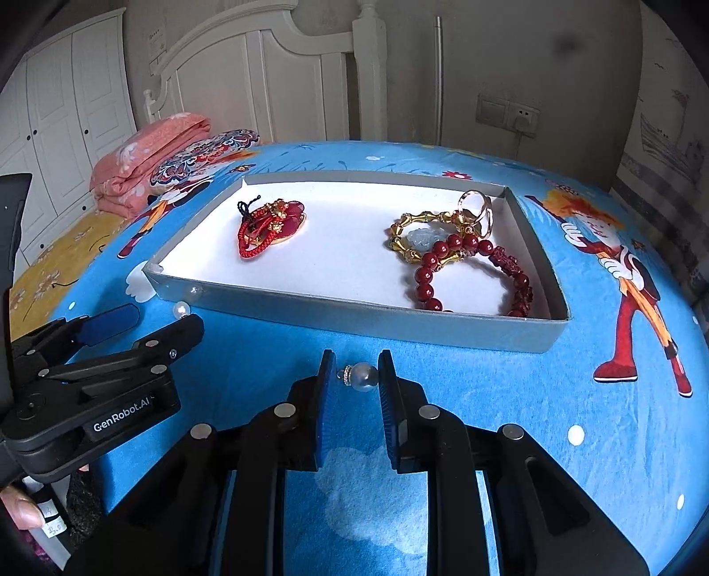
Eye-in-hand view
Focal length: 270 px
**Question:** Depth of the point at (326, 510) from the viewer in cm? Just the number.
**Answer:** 9.3

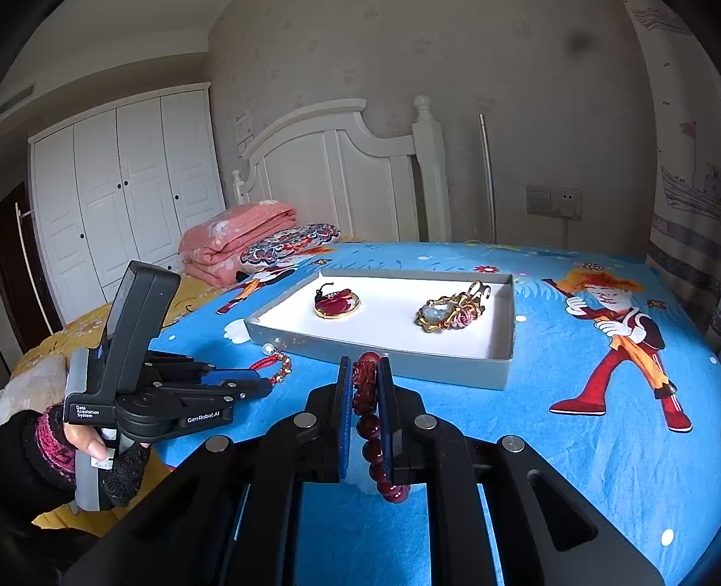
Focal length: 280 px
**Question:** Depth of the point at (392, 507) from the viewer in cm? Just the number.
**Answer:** 13.4

